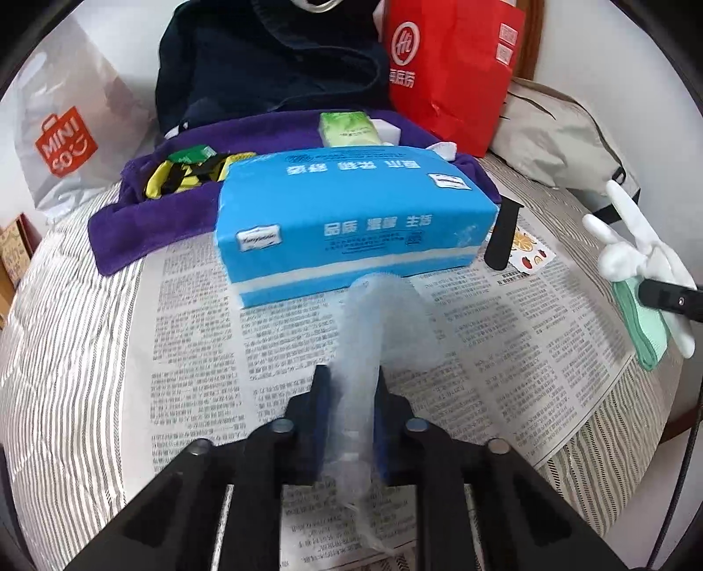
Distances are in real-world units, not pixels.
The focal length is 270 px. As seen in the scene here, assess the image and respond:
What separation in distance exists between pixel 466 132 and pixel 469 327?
31.2 cm

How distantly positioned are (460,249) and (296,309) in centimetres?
10.7

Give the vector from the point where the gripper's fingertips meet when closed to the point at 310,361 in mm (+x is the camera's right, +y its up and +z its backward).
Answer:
(-18, 7, -1)

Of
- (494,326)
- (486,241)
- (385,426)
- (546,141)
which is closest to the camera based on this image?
(385,426)

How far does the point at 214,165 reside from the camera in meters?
0.198

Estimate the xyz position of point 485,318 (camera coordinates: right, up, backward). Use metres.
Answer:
(0.087, -0.008, -0.153)

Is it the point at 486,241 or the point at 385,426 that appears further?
the point at 486,241

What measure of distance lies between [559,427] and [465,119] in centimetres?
37.0

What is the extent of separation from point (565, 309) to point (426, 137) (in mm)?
242

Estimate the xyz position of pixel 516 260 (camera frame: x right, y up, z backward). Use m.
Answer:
(0.141, 0.037, -0.190)

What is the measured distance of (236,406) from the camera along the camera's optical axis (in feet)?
0.375

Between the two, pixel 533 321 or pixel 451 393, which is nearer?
pixel 451 393

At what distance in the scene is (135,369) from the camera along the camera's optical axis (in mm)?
118

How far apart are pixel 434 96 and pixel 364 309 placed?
31.7cm

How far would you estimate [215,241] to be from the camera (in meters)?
0.106

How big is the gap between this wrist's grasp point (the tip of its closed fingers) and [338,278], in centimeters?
5.4

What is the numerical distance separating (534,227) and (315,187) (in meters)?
0.240

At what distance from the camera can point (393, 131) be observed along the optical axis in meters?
0.271

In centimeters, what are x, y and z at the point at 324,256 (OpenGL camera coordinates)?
(-1.1, 2.4, -13.2)

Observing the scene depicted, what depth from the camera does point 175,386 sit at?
0.381ft

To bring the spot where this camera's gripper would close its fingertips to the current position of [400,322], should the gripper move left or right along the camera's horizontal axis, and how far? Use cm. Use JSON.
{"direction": "right", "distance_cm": 2.9}

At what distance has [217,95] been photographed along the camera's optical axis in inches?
11.01

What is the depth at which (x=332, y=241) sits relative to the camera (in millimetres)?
125

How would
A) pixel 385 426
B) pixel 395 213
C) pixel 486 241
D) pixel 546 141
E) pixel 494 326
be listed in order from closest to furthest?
pixel 385 426 < pixel 395 213 < pixel 494 326 < pixel 486 241 < pixel 546 141

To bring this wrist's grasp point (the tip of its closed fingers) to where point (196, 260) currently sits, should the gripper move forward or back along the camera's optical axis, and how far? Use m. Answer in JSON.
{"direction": "forward", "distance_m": 0.040}

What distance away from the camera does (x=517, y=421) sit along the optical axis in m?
0.112

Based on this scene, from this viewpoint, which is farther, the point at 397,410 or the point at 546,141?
the point at 546,141
